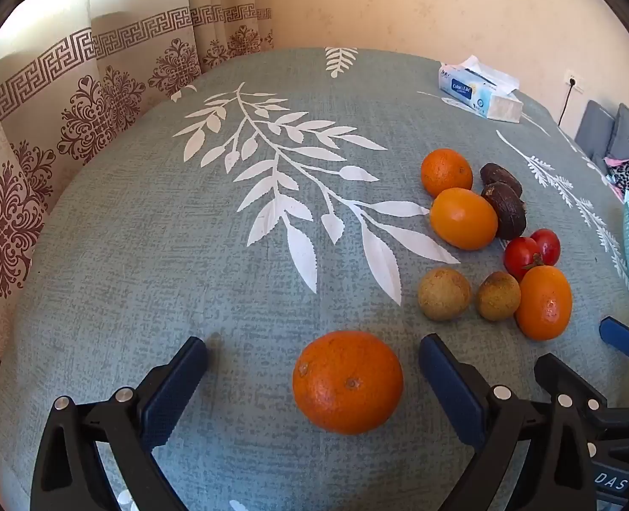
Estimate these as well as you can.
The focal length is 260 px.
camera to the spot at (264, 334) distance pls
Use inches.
4.5 inches
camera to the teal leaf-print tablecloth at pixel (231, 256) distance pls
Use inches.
5.5 inches
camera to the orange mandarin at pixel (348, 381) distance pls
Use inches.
2.9 inches
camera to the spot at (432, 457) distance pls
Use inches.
3.0 inches
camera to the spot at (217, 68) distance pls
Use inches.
15.7 inches
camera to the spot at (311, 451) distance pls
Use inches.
3.2 inches
